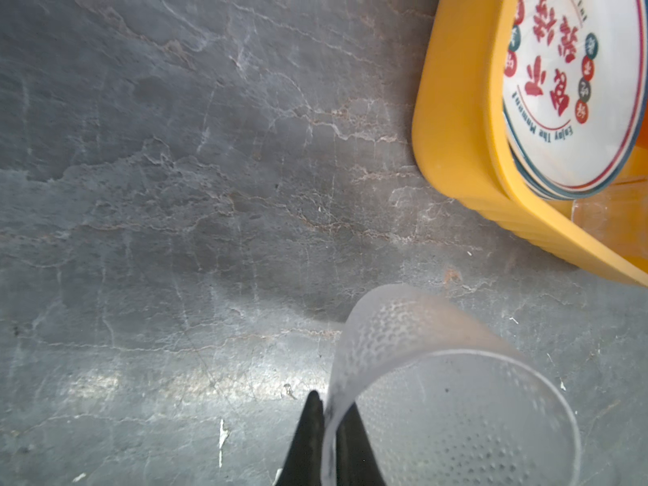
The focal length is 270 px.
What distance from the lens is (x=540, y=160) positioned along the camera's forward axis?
0.190 m

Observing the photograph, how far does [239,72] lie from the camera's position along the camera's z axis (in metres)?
0.138

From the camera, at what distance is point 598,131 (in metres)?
0.219

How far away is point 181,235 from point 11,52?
0.084 meters

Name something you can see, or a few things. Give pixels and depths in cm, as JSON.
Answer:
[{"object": "yellow bin", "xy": [463, 168], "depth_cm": 13.9}, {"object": "grey table", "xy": [155, 210], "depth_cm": 12.8}]

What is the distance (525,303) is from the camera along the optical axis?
25.7 cm

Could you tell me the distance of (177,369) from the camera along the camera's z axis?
5.36 inches

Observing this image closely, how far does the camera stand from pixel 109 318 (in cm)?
12.4

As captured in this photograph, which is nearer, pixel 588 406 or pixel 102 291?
pixel 102 291

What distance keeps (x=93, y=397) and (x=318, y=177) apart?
5.75 inches

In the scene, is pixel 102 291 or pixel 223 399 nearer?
pixel 102 291

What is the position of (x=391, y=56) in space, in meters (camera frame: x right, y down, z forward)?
(0.043, -0.111, 0.173)

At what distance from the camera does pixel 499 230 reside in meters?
0.232

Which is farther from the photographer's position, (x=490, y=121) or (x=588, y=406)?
(x=588, y=406)

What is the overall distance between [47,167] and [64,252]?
32mm

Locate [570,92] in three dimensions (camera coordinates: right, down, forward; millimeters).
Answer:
(193, -110, 209)

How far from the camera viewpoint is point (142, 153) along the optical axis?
124 mm

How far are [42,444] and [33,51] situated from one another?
0.489ft
